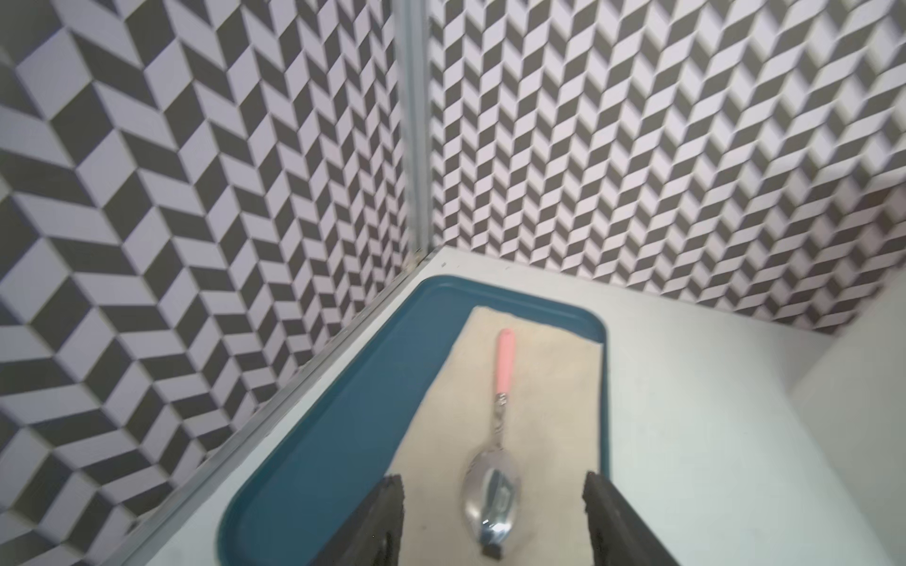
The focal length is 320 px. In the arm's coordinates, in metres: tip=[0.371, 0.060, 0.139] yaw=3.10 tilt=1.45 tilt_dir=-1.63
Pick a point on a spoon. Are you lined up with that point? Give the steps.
Spoon: at (500, 421)
Where the gripper would land, going straight down: below the picture
Offset right in the picture: about 0.030 m
Offset up in the picture: about 0.105 m
Picture right, in the arm's axes = (cos(yaw), sin(yaw)) = (cos(3.10), sin(3.10)) = (-0.999, 0.042)
Picture up, in the arm's axes = (-sin(yaw), cos(yaw)) = (-0.042, -0.999)
Move = offset right * picture right + offset up * picture up = 0.030 * (-0.999, 0.042) + 0.105 * (-0.042, -0.999) = (-0.034, -0.104) m
Target = tip + move = (0.371, 0.060) + (-0.034, -0.104) = (0.337, -0.044) m
Distance to move = sqrt((-0.034)^2 + (-0.104)^2) = 0.109 m
Lined up (within 0.02 m)? 0.109 >= 0.02, so no
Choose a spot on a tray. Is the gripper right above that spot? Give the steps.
Tray: at (319, 441)
Where the gripper would land, going straight down: below the picture
Offset right in the picture: about -0.116 m
Offset up in the picture: about 0.104 m
Picture right, in the arm's axes = (cos(yaw), sin(yaw)) = (cos(3.10), sin(3.10)) = (-0.999, 0.042)
Picture up, in the arm's axes = (-sin(yaw), cos(yaw)) = (-0.042, -0.999)
Move = offset right * picture right + offset up * picture up = -0.116 * (-0.999, 0.042) + 0.104 * (-0.042, -0.999) = (0.112, -0.109) m
Target = tip + move = (0.371, 0.060) + (0.112, -0.109) = (0.483, -0.049) m
Distance to move = sqrt(0.112^2 + (-0.109)^2) = 0.156 m
Lined up (within 0.02 m)? 0.156 >= 0.02, so no
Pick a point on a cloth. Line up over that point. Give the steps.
Cloth: at (549, 392)
Where the gripper would land, going straight down: below the picture
Offset right in the picture: about 0.073 m
Offset up in the picture: about 0.133 m
Picture right, in the arm's axes = (cos(yaw), sin(yaw)) = (cos(3.10), sin(3.10)) = (-0.999, 0.042)
Picture up, in the arm's axes = (-sin(yaw), cos(yaw)) = (-0.042, -0.999)
Move = offset right * picture right + offset up * picture up = 0.073 * (-0.999, 0.042) + 0.133 * (-0.042, -0.999) = (-0.079, -0.130) m
Target = tip + move = (0.371, 0.060) + (-0.079, -0.130) = (0.292, -0.070) m
Distance to move = sqrt((-0.079)^2 + (-0.130)^2) = 0.152 m
Lined up before the move (within 0.02 m)? 0.152 >= 0.02, so no
